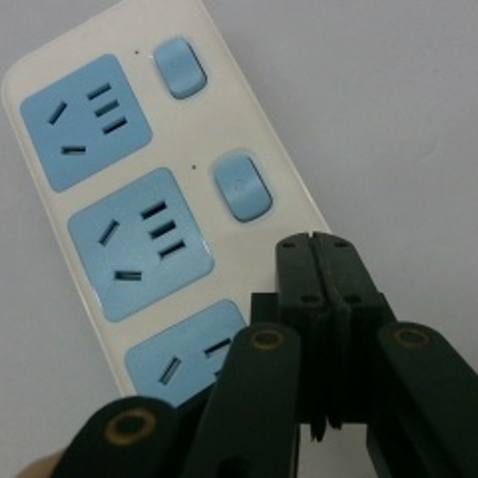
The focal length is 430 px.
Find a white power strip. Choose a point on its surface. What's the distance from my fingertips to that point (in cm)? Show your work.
Where the fingertips would meet: at (313, 268), depth ≈ 11.4 cm
White power strip: at (154, 188), depth ≈ 12.2 cm
Forward = object depth - fingertip depth = 12.2 - 11.4 = 0.8 cm
Right of the fingertips ≈ -4.4 cm
Down from the fingertips ≈ -2.2 cm
Straight-line distance = sqrt(forward^2 + right^2 + down^2) = sqrt(0.8^2 + (-4.4)^2 + (-2.2)^2) = 5.0 cm
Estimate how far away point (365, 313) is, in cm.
7.5
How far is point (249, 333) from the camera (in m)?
0.07
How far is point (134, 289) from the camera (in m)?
0.12
